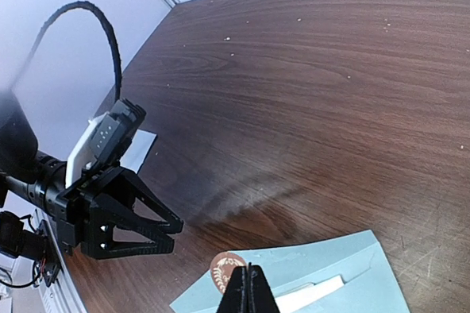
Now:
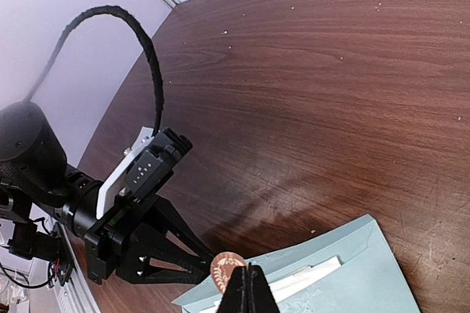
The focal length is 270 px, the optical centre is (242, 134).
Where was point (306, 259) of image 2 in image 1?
[308, 276]
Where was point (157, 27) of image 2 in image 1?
[155, 26]
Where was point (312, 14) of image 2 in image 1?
[319, 29]
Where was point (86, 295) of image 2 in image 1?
[73, 298]
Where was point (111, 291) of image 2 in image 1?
[101, 296]
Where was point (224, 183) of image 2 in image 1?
[224, 196]
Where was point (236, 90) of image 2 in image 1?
[238, 101]
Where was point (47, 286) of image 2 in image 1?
[31, 286]
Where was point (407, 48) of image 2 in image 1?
[415, 73]
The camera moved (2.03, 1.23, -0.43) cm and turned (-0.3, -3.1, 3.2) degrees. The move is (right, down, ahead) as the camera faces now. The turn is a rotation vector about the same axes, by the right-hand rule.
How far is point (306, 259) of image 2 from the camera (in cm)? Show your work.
In image 1: (308, 276)
Lens distortion: too large to triangulate
Estimated depth ≈ 20.1 cm
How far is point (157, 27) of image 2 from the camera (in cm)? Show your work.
In image 1: (155, 26)
Lens distortion: too large to triangulate
Estimated depth ≈ 76.7 cm
